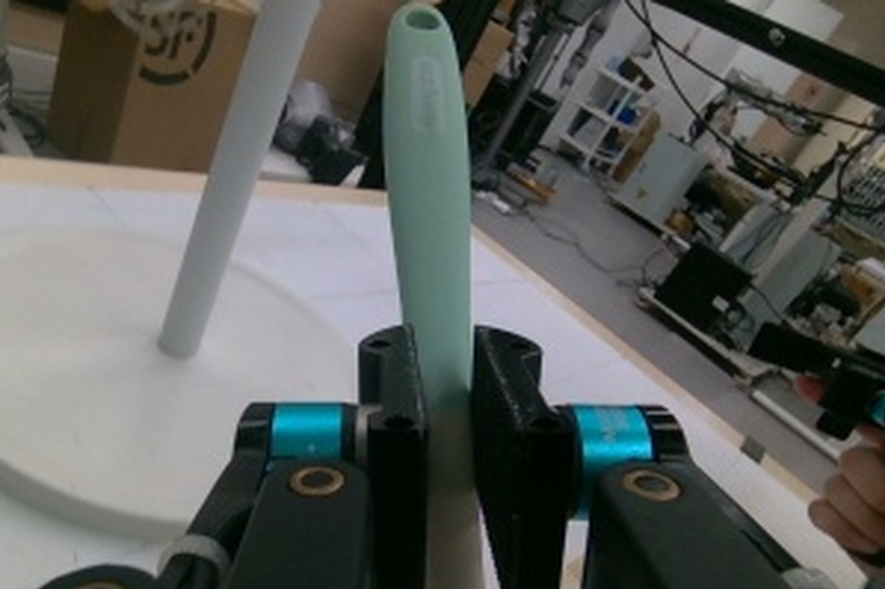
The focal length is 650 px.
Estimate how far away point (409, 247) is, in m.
0.106
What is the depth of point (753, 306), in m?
3.009
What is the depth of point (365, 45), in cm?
295.7
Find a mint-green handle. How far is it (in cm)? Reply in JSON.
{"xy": [421, 110], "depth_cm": 12.6}
